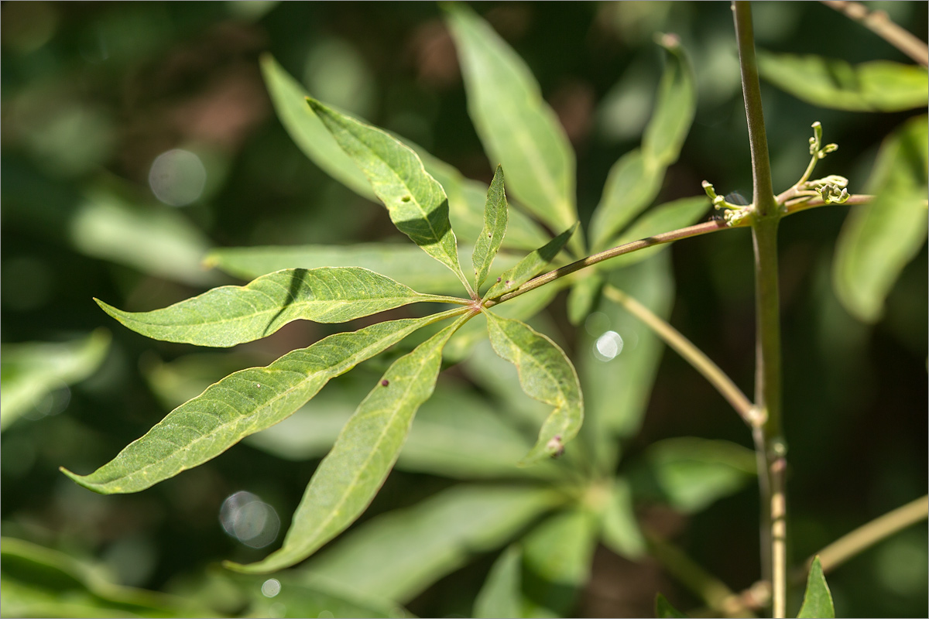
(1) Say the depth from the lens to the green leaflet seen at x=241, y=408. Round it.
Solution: That's 0.20 meters.
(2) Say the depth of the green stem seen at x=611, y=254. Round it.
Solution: That's 0.21 meters.
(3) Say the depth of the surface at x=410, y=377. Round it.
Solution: That's 0.21 meters.
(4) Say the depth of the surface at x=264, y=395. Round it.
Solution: That's 0.20 meters.
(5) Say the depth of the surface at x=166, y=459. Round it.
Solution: That's 0.19 meters.
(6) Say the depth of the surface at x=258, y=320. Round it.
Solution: That's 0.20 meters.
